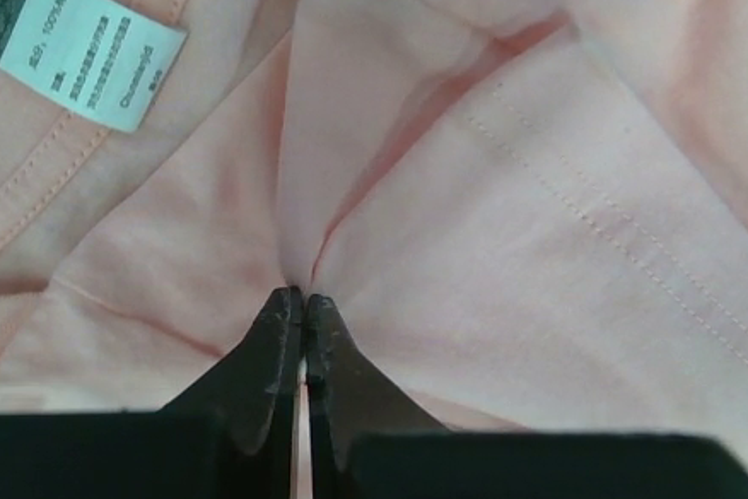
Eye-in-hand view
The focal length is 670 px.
[request] What width must the gripper clear to close on the small white label at x=91, y=53, in centimeters? No need to be exact. Write numbers in words.
[reply] three centimetres
[request] Need depth of the cloth at x=511, y=88 from the camera. [centimeters] No need to be exact. Write numbers in words.
[reply] fourteen centimetres
[request] Depth estimate for the small white label at x=91, y=53, please. [centimeters] No need to be exact. Write numbers in words.
[reply] thirteen centimetres
